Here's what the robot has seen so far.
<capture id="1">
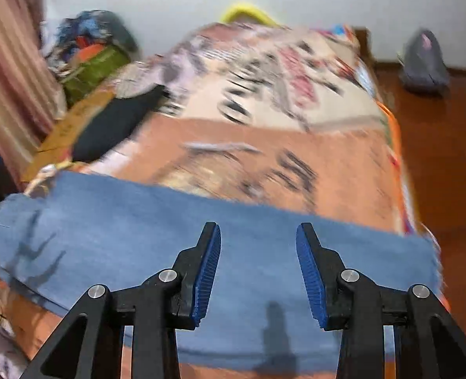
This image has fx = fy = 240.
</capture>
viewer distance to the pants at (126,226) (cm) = 25
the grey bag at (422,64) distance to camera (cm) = 90
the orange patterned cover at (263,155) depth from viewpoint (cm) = 35
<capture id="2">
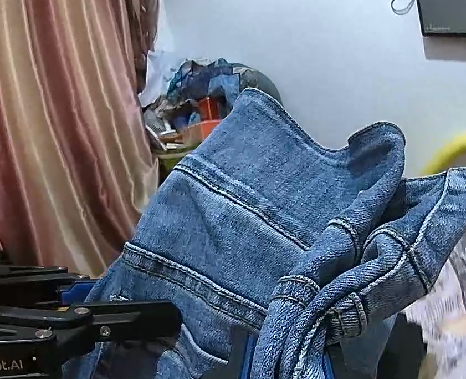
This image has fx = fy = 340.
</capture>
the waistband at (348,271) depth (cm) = 11
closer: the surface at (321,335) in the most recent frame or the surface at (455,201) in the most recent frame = surface at (321,335) in the most recent frame
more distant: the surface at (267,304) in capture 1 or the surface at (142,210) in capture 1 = surface at (142,210) in capture 1
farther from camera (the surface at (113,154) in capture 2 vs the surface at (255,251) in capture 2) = surface at (113,154) in capture 2
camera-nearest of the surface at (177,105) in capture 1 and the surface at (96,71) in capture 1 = surface at (177,105) in capture 1
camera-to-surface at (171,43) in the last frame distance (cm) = 204
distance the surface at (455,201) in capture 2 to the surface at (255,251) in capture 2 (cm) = 9
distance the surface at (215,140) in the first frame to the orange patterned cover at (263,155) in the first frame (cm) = 9
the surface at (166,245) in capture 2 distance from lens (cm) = 16
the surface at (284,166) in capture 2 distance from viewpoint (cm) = 17
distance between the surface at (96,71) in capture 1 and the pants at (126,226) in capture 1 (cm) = 164
